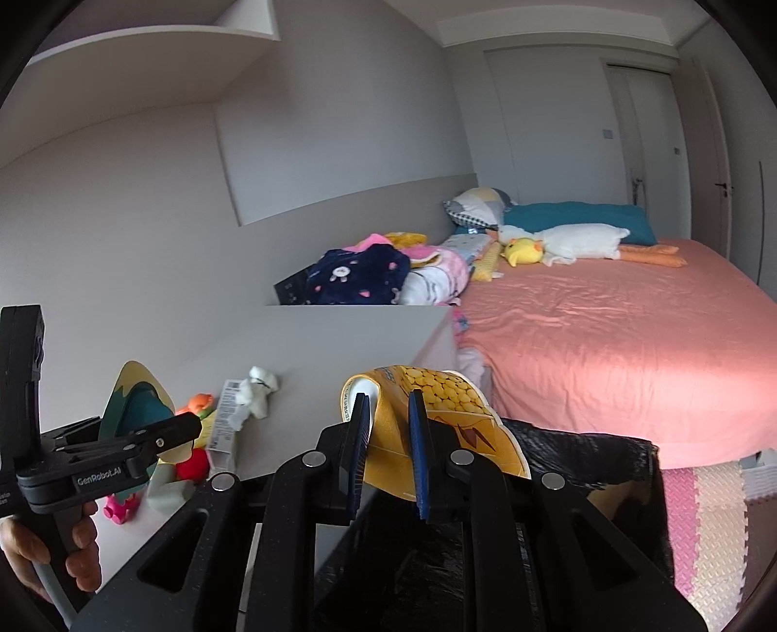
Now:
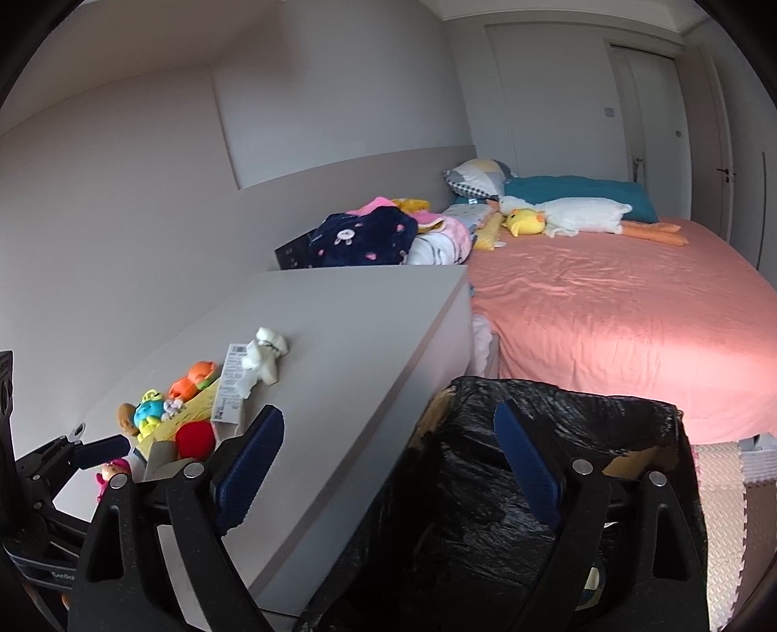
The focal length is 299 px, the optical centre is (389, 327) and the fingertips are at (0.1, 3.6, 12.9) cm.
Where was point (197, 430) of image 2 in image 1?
[195, 456]
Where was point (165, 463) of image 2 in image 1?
[164, 483]
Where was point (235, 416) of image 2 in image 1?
[228, 447]
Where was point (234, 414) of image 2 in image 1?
[227, 444]
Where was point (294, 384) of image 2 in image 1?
[282, 419]
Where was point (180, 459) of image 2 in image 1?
[180, 480]
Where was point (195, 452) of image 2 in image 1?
[192, 475]
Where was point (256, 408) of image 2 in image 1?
[246, 440]
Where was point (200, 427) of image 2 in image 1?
[197, 453]
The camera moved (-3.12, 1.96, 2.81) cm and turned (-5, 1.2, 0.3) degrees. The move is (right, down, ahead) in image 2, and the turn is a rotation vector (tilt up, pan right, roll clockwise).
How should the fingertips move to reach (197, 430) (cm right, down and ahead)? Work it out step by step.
Same point in image 1: (195, 456)
Lens distortion: too large to triangulate
Depth by eye ~ 22.6 cm
Right of the camera ~ -17.9 cm
Down from the camera ~ 9.6 cm
Offset = (right, down, depth) - fingertips = (-17.9, 9.6, 22.6) - (0.1, 3.6, 12.9) = (-18.0, 6.0, 9.7) cm
Would closing now pinch that exact spot? no
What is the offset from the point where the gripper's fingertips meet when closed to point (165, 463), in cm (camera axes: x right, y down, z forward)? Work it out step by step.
Same point in image 1: (164, 483)
Lens distortion: too large to triangulate
Depth by eye ~ 18.4 cm
Right of the camera ~ -19.3 cm
Down from the camera ~ 11.7 cm
Offset = (right, down, depth) - fingertips = (-19.3, 11.7, 18.4) - (0.1, 3.6, 12.9) = (-19.4, 8.1, 5.5) cm
Would closing now pinch that exact spot? no
